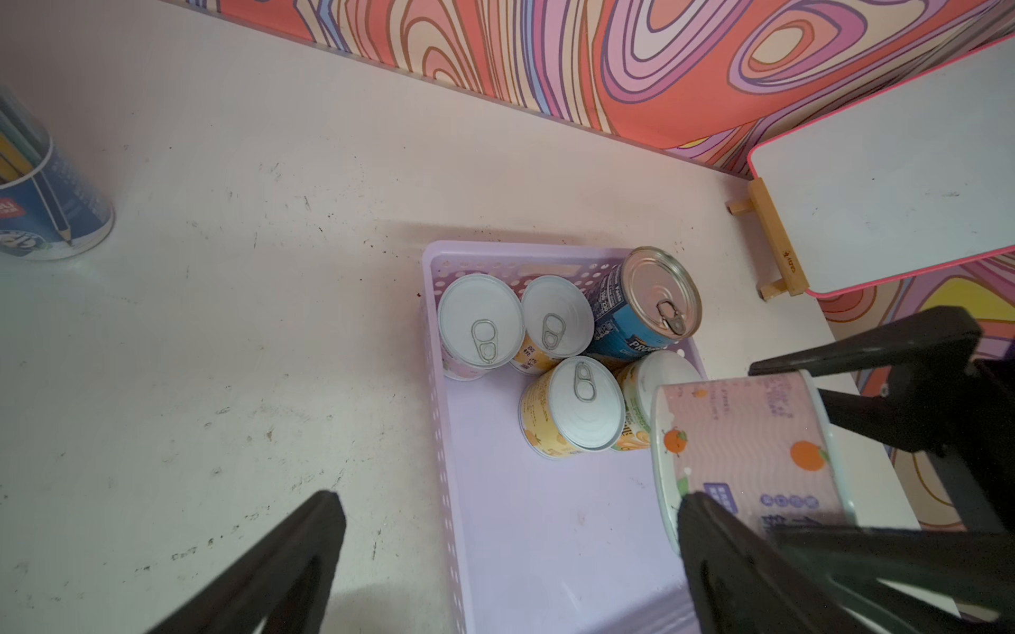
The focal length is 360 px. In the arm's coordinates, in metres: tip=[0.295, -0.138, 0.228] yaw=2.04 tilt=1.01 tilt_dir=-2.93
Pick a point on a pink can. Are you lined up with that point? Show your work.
Pink can: pixel (752, 439)
Spot straight below the gripper: (403, 511)
Error right in the picture ≈ 0.104 m
Error up in the picture ≈ 0.024 m
Picture right, in the arm's axes = (cos(yaw), sin(yaw)) = (cos(2.04), sin(2.04)) = (-0.452, 0.892)
Picture up, in the arm's axes = (-sin(yaw), cos(yaw)) = (-0.892, -0.452)
Move = error right × picture right + error up × picture up = 0.104 × (-0.452, 0.892) + 0.024 × (-0.892, -0.452) = (-0.068, 0.082) m
Target = tip + move = (0.295, -0.138) + (-0.068, 0.082) = (0.227, -0.056) m
Length of the move = √((-0.068)² + 0.082²) = 0.107 m
Lined up (within 0.02 m)? 0.107 ≥ 0.02, so no
